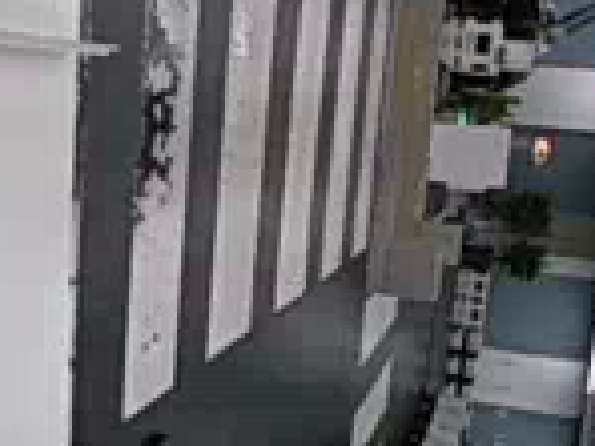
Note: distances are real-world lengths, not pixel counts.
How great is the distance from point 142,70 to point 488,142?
22.289 feet

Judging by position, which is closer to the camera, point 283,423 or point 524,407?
point 283,423

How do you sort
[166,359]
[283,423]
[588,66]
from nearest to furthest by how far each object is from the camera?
[166,359], [283,423], [588,66]

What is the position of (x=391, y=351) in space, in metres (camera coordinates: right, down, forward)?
(0.970, 1.347, 9.100)

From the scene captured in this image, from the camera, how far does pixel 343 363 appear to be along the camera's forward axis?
20.962 feet

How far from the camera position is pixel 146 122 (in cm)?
263.4

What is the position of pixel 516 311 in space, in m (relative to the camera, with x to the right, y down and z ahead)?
(3.588, 1.473, 14.527)

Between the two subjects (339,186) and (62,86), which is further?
(339,186)

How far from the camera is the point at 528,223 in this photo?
14391 millimetres

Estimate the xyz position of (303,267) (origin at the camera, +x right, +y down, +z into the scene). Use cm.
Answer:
(2.7, 24.7, 480.5)

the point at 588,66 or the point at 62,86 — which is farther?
the point at 588,66

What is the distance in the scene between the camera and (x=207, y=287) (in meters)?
3.31

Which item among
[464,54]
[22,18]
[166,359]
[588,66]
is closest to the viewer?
[22,18]

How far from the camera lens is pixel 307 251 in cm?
483.1

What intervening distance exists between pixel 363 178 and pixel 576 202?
887.9cm

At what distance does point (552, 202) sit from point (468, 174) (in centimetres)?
569.9

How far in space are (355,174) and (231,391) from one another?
250.8 cm

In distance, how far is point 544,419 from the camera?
14173mm

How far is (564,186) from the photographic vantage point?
46.341 feet

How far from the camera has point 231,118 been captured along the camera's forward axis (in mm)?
3354

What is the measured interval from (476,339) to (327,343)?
944.3cm

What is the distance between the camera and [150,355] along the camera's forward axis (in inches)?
112.72

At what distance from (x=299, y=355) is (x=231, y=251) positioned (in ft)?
5.09
